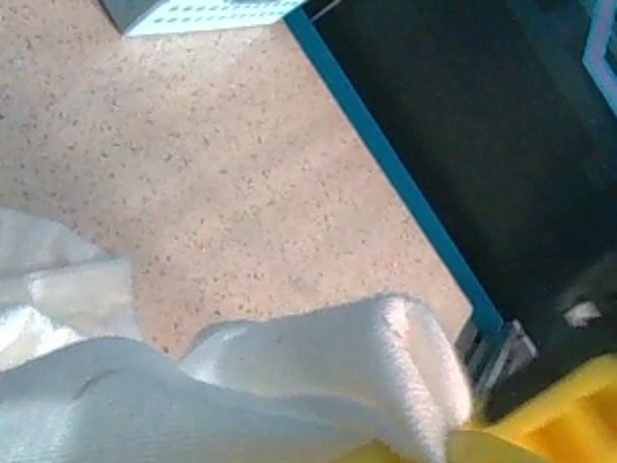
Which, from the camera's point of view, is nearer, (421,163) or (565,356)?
(565,356)

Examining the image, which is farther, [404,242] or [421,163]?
[421,163]

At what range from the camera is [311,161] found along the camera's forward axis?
651 millimetres

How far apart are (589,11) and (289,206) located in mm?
320

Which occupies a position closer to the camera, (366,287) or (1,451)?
(1,451)

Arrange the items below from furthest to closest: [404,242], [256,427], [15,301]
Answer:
[404,242]
[15,301]
[256,427]

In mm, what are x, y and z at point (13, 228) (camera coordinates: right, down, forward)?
(-143, -2, 413)

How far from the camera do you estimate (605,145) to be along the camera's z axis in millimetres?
694

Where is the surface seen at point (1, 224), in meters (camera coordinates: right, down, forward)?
(-0.147, -0.004, 0.409)

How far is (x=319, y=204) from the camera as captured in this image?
629 millimetres

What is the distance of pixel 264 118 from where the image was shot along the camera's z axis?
0.63 m

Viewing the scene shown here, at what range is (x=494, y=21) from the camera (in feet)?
2.31

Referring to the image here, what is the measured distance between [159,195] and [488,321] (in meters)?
0.40

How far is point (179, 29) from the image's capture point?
58.2 cm

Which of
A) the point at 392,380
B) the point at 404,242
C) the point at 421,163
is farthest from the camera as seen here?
the point at 421,163

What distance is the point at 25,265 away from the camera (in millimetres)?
410

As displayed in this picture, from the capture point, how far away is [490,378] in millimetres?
702

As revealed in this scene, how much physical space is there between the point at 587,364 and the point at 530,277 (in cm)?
65.6

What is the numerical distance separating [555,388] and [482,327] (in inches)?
25.37

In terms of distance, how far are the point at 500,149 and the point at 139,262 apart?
0.40 metres

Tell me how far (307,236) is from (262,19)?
200 millimetres

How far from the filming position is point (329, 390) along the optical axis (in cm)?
10.2

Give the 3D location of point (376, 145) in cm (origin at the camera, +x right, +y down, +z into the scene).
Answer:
(6.7, -8.4, 76.4)
